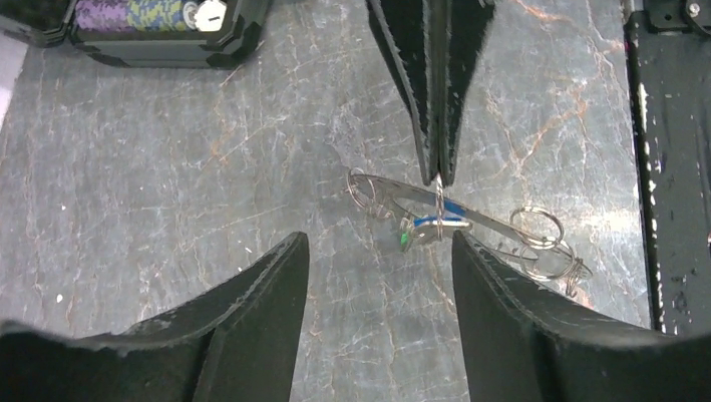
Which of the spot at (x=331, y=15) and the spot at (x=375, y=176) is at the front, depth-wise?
spot at (x=375, y=176)

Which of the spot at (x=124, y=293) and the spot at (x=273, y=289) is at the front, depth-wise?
spot at (x=273, y=289)

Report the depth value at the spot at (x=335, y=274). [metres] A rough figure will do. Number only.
0.40

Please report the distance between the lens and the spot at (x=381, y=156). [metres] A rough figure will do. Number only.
0.41

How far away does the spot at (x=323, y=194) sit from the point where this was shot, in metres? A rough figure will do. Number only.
0.42

